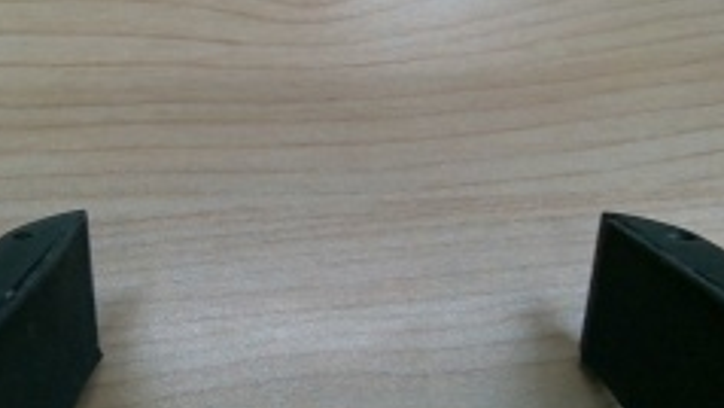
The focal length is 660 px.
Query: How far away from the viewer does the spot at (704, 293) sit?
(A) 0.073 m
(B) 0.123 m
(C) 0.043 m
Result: (A)
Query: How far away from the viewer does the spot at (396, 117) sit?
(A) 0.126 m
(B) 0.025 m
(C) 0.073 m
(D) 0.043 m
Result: (A)
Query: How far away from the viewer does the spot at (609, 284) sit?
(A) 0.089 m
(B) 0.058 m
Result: (A)
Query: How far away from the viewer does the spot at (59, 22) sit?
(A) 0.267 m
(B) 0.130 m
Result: (B)
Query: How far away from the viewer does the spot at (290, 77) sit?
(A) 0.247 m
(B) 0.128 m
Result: (B)
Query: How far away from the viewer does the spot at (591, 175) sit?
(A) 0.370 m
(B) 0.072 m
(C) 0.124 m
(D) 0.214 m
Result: (C)
